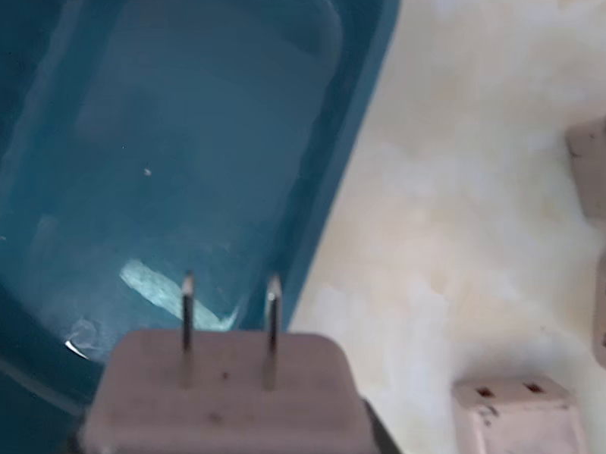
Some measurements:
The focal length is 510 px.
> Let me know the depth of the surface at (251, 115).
I'd say 22.9 centimetres.
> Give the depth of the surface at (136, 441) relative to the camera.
The depth is 6.8 centimetres.
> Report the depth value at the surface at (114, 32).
I'd say 23.0 centimetres.
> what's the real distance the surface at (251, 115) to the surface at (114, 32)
That's roughly 7.9 centimetres.
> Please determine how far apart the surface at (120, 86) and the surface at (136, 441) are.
Somewhere around 19.8 centimetres.
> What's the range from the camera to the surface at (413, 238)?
Maybe 23.2 centimetres.
